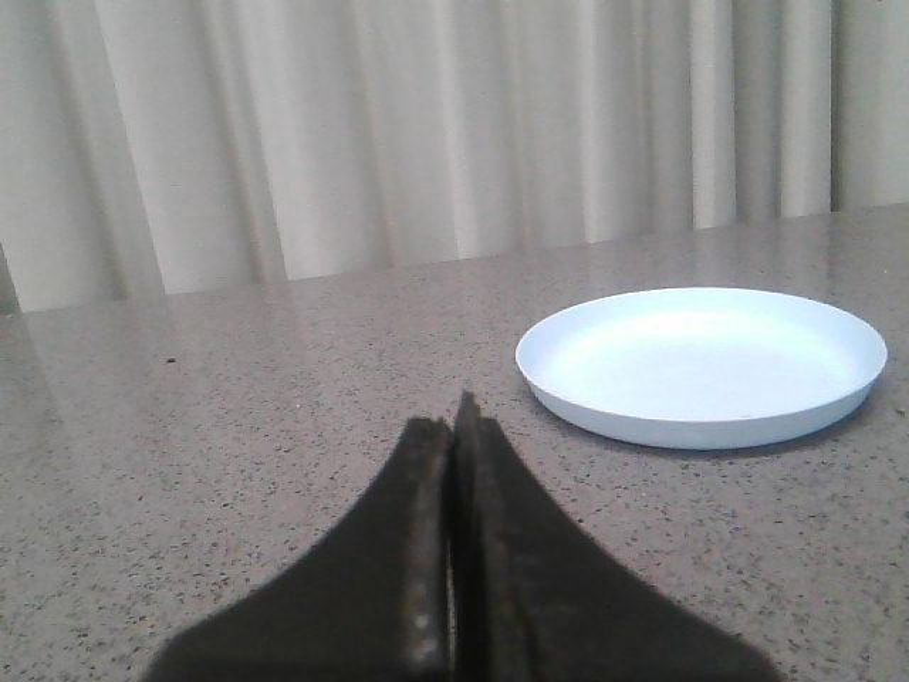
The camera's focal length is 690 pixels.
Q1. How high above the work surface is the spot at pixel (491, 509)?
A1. approx. 11.6 cm

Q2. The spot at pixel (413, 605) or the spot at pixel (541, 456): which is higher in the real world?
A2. the spot at pixel (413, 605)

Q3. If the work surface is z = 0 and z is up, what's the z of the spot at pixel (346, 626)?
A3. approx. 12.4 cm

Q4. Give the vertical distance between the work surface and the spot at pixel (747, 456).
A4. approx. 0.0 cm

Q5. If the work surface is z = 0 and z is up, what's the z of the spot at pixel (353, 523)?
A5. approx. 11.9 cm

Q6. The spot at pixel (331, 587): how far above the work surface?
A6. approx. 12.2 cm

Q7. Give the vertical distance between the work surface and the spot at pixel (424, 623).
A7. approx. 12.1 cm

